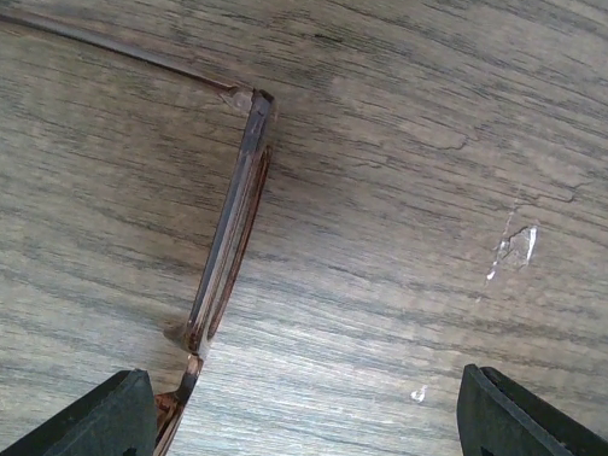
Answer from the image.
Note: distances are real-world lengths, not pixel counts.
What's the straight distance from the point at x=474, y=378 over to the point at x=483, y=363?
=> 8.4 centimetres.
What's the straight distance from the point at x=327, y=186 over to the point at x=597, y=21?
=> 10.3 centimetres.
What's the straight distance from the point at x=547, y=197 over to the point at x=268, y=95?
=> 9.8 centimetres.
